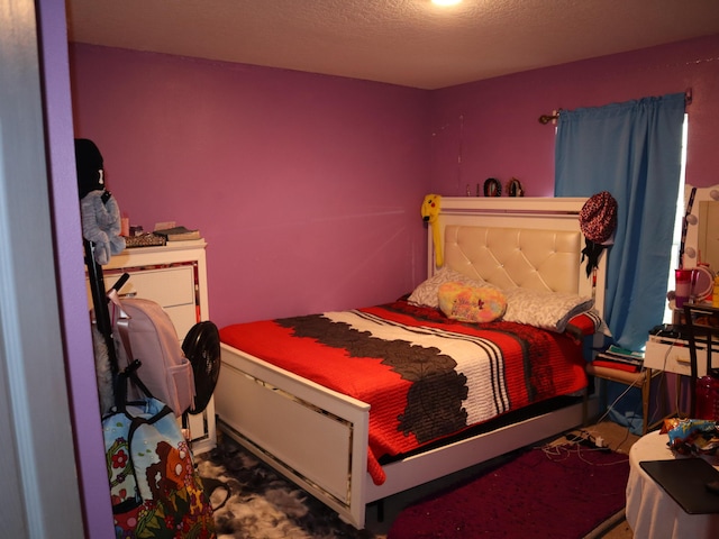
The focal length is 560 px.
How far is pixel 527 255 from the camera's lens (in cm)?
415

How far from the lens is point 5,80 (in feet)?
2.40

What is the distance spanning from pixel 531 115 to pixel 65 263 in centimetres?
384

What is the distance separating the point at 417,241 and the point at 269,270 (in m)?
1.53

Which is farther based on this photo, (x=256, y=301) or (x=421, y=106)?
(x=421, y=106)

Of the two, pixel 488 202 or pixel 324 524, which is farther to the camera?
pixel 488 202

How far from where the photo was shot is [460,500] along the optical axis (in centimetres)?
288

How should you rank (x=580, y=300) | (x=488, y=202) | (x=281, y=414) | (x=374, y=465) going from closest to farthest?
(x=374, y=465) → (x=281, y=414) → (x=580, y=300) → (x=488, y=202)

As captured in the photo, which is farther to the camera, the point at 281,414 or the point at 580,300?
the point at 580,300

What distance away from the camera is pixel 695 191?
3.34 metres

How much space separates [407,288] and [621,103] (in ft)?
7.43

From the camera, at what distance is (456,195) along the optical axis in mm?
4852

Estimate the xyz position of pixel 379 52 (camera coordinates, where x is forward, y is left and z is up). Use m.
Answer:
(3.54, -0.12, 1.37)

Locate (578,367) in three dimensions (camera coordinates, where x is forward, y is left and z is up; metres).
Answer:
(3.60, -1.40, -0.63)

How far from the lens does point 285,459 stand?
9.82ft

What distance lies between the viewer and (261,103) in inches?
155

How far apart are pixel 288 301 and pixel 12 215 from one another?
3.50m

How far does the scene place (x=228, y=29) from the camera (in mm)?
3014

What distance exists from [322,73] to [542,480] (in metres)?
3.13

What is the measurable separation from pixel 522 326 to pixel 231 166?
2219 millimetres

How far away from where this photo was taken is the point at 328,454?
2.68 metres

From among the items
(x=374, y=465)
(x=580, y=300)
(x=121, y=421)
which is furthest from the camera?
(x=580, y=300)

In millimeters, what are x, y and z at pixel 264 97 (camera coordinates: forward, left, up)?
(3953, 667, 1211)
